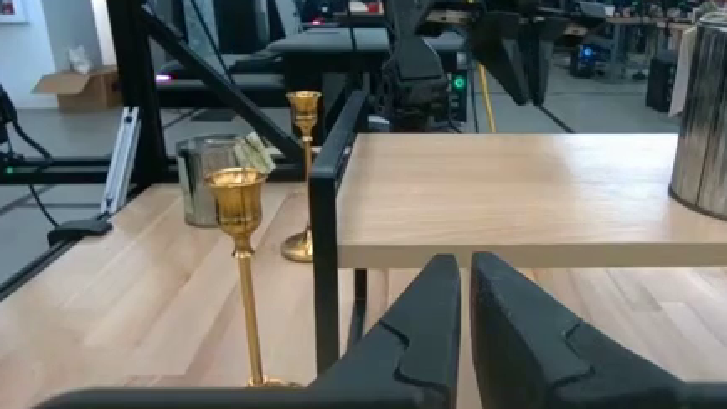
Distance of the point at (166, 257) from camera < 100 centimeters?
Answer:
Yes
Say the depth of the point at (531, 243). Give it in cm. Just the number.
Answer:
23.0
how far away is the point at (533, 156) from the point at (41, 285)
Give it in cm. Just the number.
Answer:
45.1
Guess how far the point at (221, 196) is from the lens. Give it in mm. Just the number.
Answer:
281
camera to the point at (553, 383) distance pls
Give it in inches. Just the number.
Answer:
2.3
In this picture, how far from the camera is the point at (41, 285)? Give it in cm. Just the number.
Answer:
52.4
